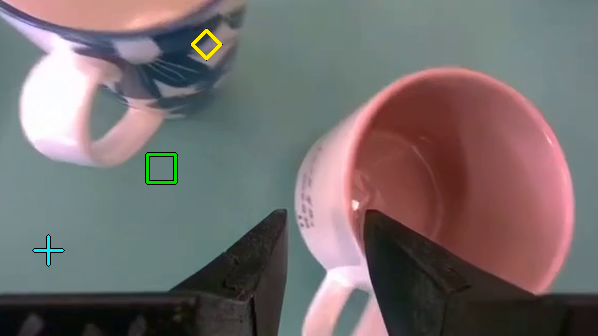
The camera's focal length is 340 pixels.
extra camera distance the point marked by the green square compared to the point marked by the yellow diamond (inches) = 3.0
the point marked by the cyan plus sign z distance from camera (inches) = 6.7
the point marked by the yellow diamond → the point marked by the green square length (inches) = 3.8
